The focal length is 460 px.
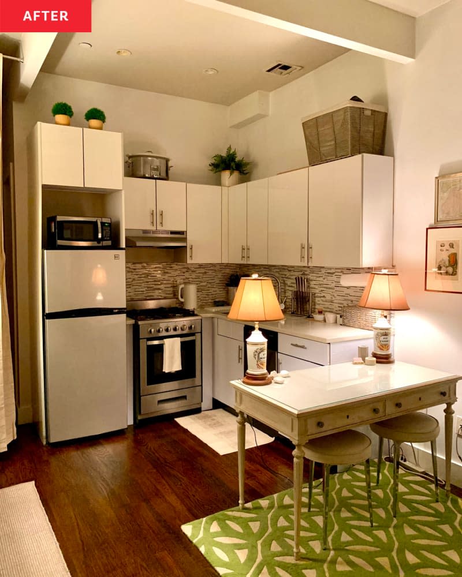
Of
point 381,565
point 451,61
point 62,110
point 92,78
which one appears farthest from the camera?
point 92,78

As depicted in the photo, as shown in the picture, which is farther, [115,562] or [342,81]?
[342,81]

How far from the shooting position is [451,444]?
2.82 metres

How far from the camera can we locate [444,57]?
302 centimetres

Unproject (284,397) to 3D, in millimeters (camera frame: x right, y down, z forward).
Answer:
(276, 559, 2355)

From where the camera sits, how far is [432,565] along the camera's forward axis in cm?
220

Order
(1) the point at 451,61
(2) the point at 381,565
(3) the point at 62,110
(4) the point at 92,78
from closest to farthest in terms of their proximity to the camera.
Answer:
(2) the point at 381,565 < (1) the point at 451,61 < (3) the point at 62,110 < (4) the point at 92,78

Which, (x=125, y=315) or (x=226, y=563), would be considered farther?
(x=125, y=315)

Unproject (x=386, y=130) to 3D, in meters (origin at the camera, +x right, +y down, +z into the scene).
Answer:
(1.17, -1.19, 3.45)

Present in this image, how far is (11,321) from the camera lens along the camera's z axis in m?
4.16

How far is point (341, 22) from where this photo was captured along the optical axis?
111 inches

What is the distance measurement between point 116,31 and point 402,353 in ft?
10.3

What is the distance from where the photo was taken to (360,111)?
3248mm

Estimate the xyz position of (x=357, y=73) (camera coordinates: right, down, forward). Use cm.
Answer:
(100, -171, 367)

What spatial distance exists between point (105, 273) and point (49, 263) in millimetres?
444

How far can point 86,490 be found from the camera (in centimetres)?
297

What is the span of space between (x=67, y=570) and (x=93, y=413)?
164cm

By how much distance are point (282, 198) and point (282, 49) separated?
46.0 inches

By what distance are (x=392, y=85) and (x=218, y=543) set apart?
3244mm

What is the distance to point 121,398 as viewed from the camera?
12.8 ft

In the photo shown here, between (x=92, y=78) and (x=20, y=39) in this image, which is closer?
(x=20, y=39)

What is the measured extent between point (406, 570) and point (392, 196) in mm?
2393

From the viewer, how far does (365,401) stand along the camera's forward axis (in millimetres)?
2396
